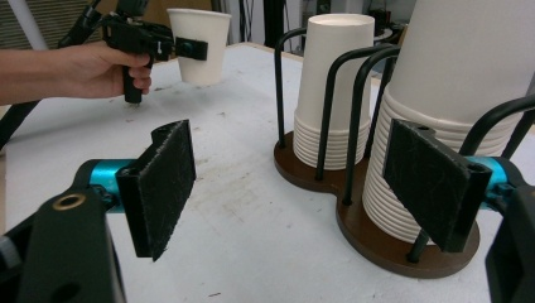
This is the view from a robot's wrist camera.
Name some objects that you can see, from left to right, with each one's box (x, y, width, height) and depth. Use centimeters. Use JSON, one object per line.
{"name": "stack of paper cups", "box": [294, 14, 81, 156], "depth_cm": 21.0}
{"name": "stack of paper cups", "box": [363, 0, 172, 242], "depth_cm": 13.4}

